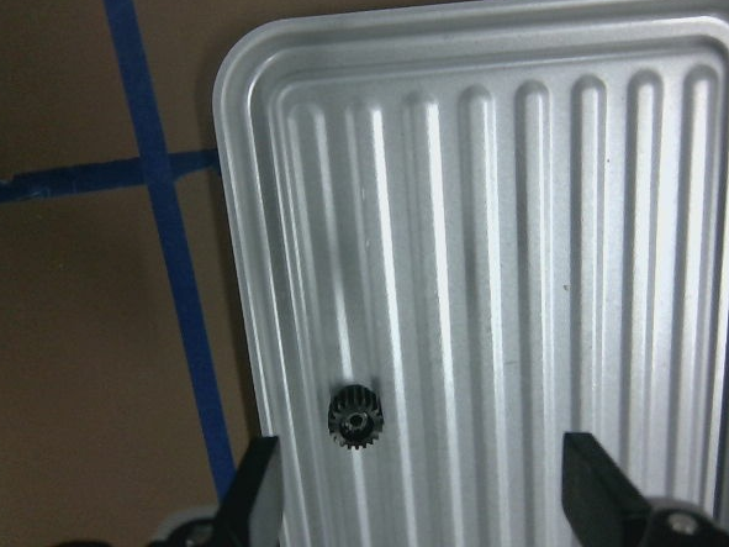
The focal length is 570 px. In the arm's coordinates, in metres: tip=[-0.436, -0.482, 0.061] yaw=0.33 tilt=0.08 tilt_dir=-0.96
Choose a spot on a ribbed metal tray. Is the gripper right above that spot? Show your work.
Ribbed metal tray: pixel (486, 195)
Going straight down, the gripper lands at: (403, 362)
Error right in the picture ≈ 0.031 m
Error up in the picture ≈ 0.066 m
Picture right, in the arm's axes = (cos(yaw), sin(yaw)) = (cos(0.33), sin(0.33)) = (0.946, 0.324)
Picture up, in the arm's axes = (-sin(yaw), cos(yaw)) = (-0.324, 0.946)
Move = error right × picture right + error up × picture up = 0.031 × (0.946, 0.324) + 0.066 × (-0.324, 0.946) = (0.008, 0.072) m
Target = tip + move = (-0.436, -0.482) + (0.008, 0.072) = (-0.428, -0.410) m
Length of the move = √(0.008² + 0.072²) = 0.072 m
Lined up (within 0.02 m)? 0.072 ≥ 0.02, so no
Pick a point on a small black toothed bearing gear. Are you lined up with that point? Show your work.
Small black toothed bearing gear: pixel (354, 410)
Going straight down, the gripper lands at: (403, 362)
Error right in the picture ≈ -0.020 m
Error up in the picture ≈ -0.014 m
Picture right, in the arm's axes = (cos(yaw), sin(yaw)) = (cos(0.33), sin(0.33)) = (0.946, 0.324)
Picture up, in the arm's axes = (-sin(yaw), cos(yaw)) = (-0.324, 0.946)
Move = error right × picture right + error up × picture up = -0.020 × (0.946, 0.324) + (-0.014) × (-0.324, 0.946) = (-0.014, -0.020) m
Target = tip + move = (-0.436, -0.482) + (-0.014, -0.020) = (-0.450, -0.502) m
Length of the move = √((-0.014)² + (-0.020)²) = 0.024 m
Lined up (within 0.02 m)? 0.024 ≥ 0.02, so no
